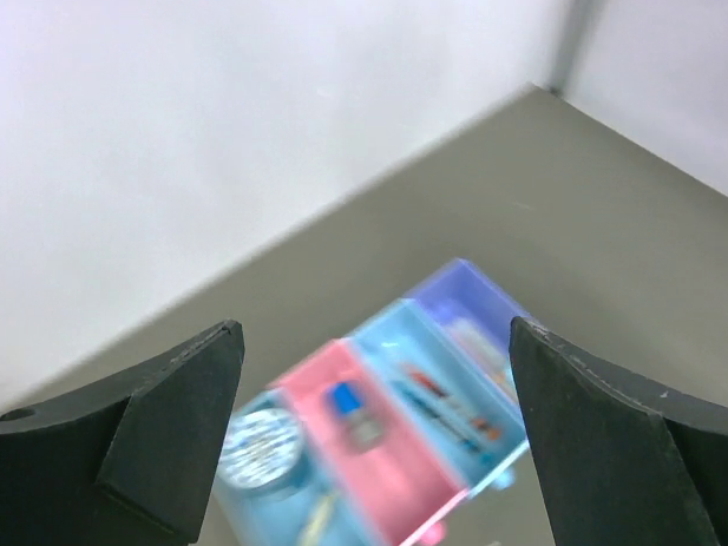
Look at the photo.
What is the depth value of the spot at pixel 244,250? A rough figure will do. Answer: ~0.57 m
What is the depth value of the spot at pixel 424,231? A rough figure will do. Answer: ~0.58 m
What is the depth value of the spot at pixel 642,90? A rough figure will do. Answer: ~0.65 m
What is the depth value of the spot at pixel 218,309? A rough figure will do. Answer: ~0.54 m
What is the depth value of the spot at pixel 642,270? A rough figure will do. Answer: ~0.53 m
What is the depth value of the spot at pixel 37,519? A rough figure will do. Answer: ~0.06 m
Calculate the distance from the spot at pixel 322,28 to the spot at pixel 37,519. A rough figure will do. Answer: ~0.45 m
